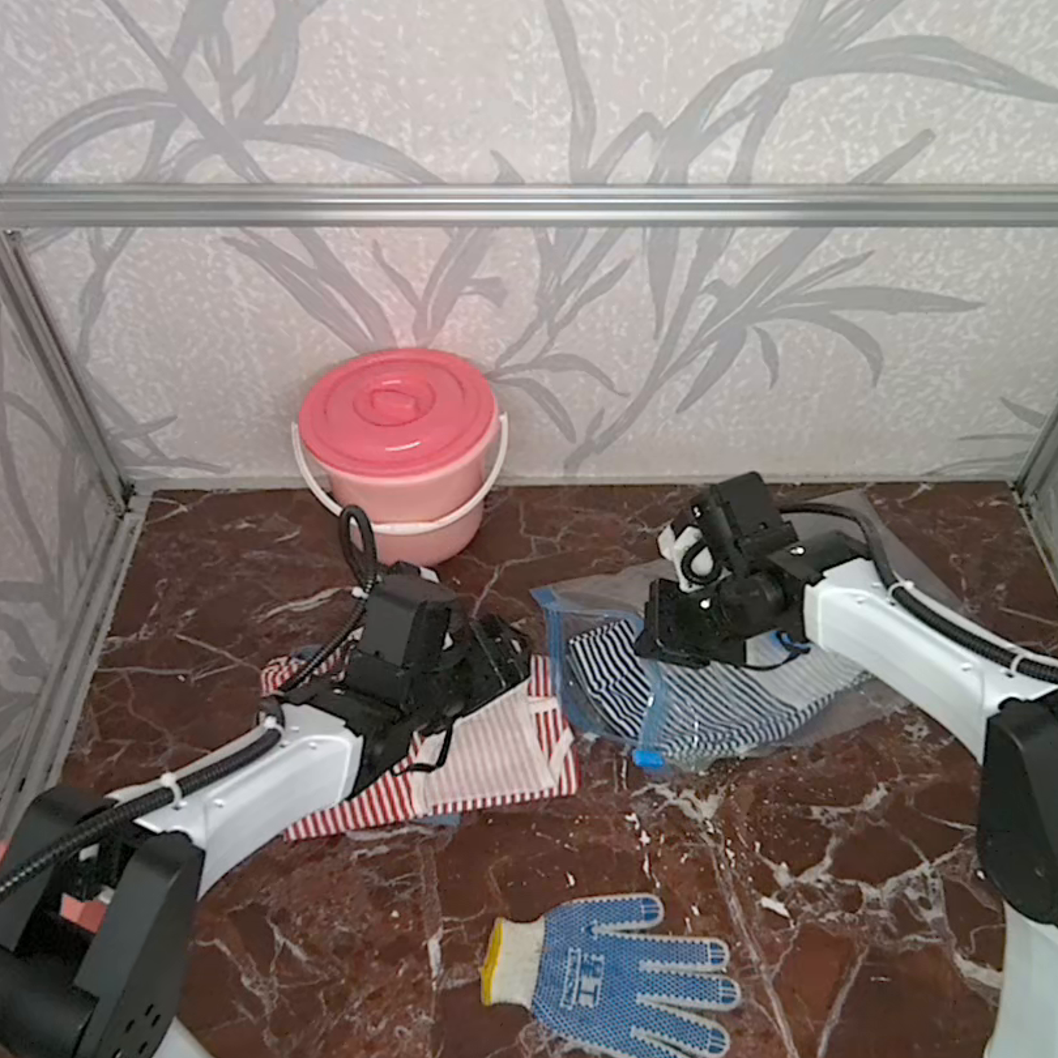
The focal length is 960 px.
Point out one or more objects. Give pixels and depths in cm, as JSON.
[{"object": "blue dotted work glove", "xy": [591, 972], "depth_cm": 84.6}]
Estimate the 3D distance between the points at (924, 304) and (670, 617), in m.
0.52
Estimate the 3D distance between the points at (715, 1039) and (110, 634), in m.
0.76
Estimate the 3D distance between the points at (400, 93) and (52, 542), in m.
0.65
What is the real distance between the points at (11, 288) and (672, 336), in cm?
71.6
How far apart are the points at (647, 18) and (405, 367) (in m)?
0.44
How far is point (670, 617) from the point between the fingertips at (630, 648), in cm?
10.6
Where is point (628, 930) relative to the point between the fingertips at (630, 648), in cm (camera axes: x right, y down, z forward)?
-0.8, 25.0, -7.1
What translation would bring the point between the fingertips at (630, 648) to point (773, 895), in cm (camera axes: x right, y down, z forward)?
12.9, 22.6, -4.6
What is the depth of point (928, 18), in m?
0.85
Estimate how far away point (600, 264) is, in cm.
103.8
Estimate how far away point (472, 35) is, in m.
0.86
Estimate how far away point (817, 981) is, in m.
0.85
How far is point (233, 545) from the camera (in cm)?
117.7
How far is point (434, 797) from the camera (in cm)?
92.2
